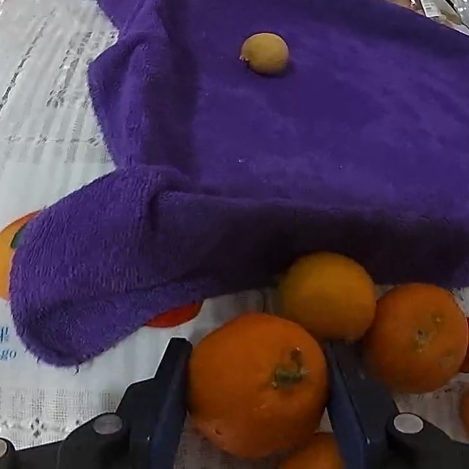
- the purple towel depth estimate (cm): 20
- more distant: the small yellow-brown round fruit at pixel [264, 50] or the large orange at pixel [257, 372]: small yellow-brown round fruit
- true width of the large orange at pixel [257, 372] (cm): 4
